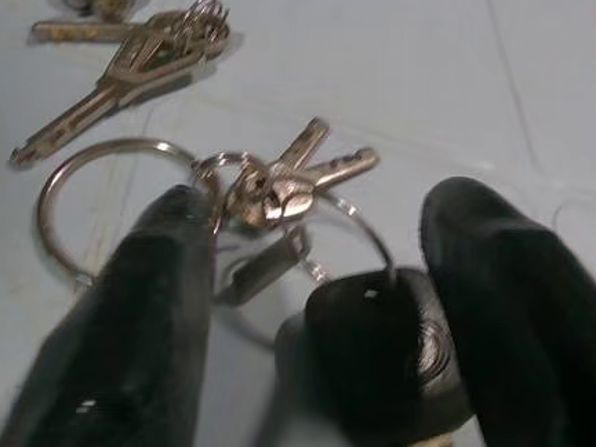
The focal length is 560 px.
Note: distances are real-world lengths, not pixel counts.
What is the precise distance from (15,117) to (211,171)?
4.9 cm

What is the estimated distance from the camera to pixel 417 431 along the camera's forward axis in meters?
0.101

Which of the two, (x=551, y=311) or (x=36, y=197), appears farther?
(x=36, y=197)

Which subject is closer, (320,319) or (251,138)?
(320,319)

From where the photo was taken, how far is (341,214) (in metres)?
0.130

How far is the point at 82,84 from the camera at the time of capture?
0.457 ft

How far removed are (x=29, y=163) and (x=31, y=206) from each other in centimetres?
1.2

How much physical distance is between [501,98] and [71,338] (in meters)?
0.146

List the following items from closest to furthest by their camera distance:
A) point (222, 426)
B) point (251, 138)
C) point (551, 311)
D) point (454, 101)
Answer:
point (551, 311) → point (222, 426) → point (251, 138) → point (454, 101)

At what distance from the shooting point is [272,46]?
0.159 metres

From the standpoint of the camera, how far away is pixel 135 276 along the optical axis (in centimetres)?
7.2

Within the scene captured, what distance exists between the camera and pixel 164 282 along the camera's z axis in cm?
7.1

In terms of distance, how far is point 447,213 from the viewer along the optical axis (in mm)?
95

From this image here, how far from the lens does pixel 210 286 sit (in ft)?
0.325

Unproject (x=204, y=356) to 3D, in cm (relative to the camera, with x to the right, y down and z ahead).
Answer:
(-1.6, 2.3, 9.8)

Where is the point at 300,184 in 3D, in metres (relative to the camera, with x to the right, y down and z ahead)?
(0.000, -0.009, 0.131)

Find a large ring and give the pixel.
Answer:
(95, 213)
